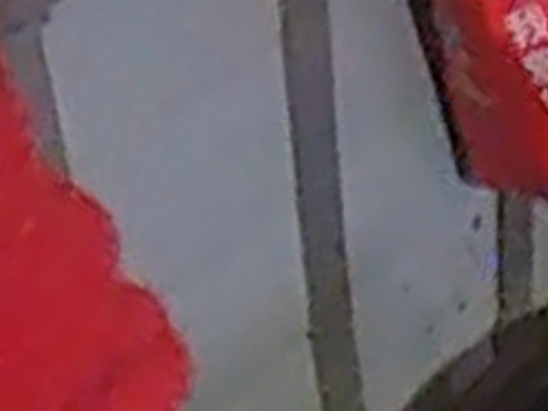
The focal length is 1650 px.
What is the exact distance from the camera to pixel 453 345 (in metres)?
1.019

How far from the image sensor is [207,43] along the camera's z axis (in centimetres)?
74.7

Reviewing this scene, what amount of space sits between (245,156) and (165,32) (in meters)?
0.084

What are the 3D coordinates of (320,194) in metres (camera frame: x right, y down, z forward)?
(0.024, -0.006, 0.846)

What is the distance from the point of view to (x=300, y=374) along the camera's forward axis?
86.9 centimetres

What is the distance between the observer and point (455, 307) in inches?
39.74

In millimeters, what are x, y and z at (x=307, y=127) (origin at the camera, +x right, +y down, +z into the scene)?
(16, -38, 815)

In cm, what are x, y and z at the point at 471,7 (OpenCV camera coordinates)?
(9.2, -9.2, 76.3)

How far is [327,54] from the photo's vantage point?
0.800 metres

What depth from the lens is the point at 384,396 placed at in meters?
0.997

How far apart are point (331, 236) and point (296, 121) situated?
78 millimetres

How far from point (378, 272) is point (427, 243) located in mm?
41

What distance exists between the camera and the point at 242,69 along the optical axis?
2.516 feet

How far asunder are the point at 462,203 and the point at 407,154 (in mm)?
78

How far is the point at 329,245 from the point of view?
0.858 meters

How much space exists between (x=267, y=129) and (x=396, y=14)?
93mm

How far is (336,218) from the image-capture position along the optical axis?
0.858 meters

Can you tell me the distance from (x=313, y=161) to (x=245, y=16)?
10.4 cm
